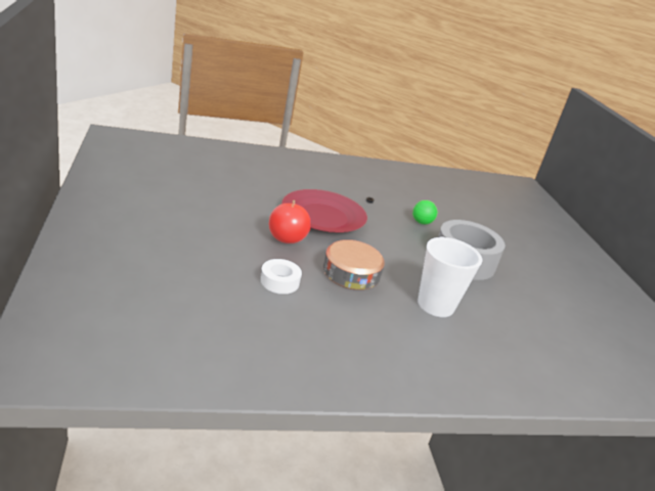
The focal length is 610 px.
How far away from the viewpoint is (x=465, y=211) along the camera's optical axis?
116.3cm

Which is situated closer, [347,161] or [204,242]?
[204,242]

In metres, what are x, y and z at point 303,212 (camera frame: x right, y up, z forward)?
(-0.036, 0.050, 0.917)

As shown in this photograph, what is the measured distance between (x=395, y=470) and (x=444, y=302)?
1077 mm

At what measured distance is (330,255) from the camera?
867mm

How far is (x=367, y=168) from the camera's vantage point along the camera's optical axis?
1250 mm

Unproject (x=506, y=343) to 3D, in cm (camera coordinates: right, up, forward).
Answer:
(24.1, -13.2, 82.6)

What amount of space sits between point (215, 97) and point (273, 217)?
142.5cm

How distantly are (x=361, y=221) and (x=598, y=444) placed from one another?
608 millimetres

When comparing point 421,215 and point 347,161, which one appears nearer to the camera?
point 421,215

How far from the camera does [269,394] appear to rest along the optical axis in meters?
0.662

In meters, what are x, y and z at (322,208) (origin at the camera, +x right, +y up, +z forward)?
(-0.008, 0.064, 1.051)

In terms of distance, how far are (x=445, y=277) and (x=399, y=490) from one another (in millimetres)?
1089

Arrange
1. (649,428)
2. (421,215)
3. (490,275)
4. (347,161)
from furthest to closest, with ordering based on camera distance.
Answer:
(347,161) > (421,215) > (490,275) > (649,428)

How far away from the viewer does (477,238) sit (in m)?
1.010

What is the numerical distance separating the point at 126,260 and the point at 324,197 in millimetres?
379

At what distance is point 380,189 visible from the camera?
1.171m

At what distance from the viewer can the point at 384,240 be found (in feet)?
3.290

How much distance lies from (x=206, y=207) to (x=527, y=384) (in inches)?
21.57

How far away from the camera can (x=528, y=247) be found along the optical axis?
3.563ft

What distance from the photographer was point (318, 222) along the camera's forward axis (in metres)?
1.005

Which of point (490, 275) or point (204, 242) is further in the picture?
point (490, 275)

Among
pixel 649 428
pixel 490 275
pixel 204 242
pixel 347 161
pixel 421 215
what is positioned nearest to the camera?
pixel 649 428
